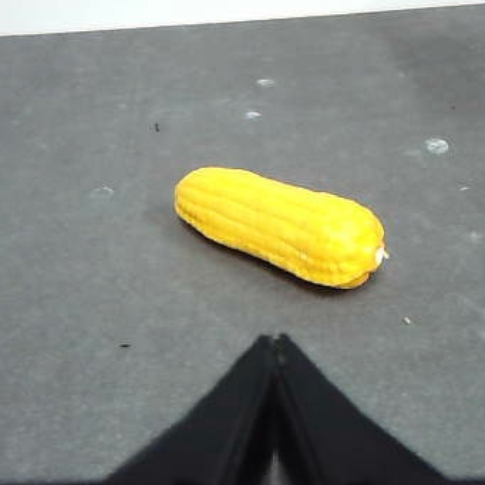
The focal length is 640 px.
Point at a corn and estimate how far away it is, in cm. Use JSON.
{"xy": [282, 225], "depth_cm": 31.9}
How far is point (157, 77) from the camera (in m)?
0.593
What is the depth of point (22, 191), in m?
0.425
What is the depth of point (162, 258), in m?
0.357
